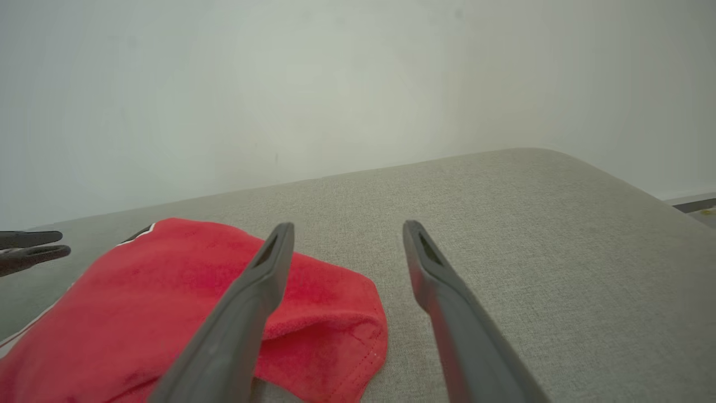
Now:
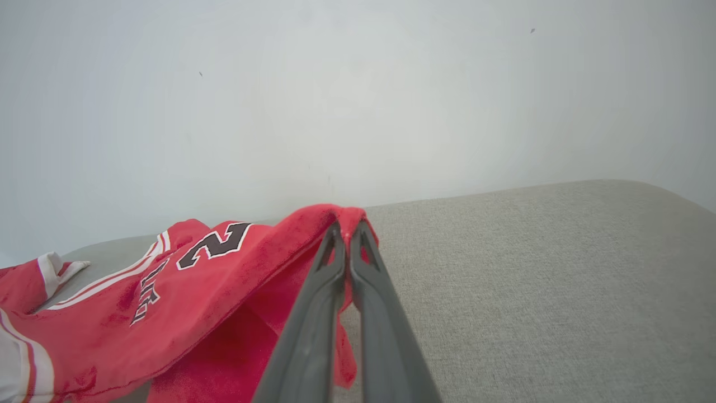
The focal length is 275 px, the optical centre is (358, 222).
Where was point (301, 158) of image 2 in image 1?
[245, 133]
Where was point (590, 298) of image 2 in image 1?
[492, 230]
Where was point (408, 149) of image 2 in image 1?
[350, 124]
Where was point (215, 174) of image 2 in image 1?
[151, 151]
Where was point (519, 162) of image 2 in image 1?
[450, 136]
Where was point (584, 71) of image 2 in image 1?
[502, 53]
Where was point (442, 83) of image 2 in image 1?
[379, 60]
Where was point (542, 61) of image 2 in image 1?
[466, 42]
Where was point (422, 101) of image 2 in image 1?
[361, 76]
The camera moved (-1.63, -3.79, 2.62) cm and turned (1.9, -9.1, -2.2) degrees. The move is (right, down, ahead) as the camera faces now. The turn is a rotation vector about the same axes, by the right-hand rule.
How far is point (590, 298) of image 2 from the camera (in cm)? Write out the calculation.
Match in image 1: (492, 230)
Lens distortion: small
Without the rotation = (492, 230) rotated by (-1.9, 9.1, 2.2) degrees = (551, 247)
Shift in y = 247 - 298 = -51 px
Pixels from centre = 247 - 222 = 25 px
Depth = (focal length · move down - pixels from centre · move ahead) / shift = (275 · (-3.79) - 25 · 2.62) / (-51) = (-1042.25 - 65.5) / (-51) = -1107.75 / (-51) = 21.7 cm
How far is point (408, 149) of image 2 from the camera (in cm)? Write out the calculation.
Match in image 1: (350, 124)
Lens distortion: small
Without the rotation = (350, 124) rotated by (-1.9, 9.1, 2.2) degrees = (397, 134)
Shift in y = 134 - 149 = -15 px
Pixels from centre = 134 - 222 = -88 px
Depth = (focal length · move down - pixels from centre · move ahead) / shift = (275 · (-3.79) - (-88) · 2.62) / (-15) = (-1042.25 - (-230.56)) / (-15) = -811.69 / (-15) = 54.1 cm
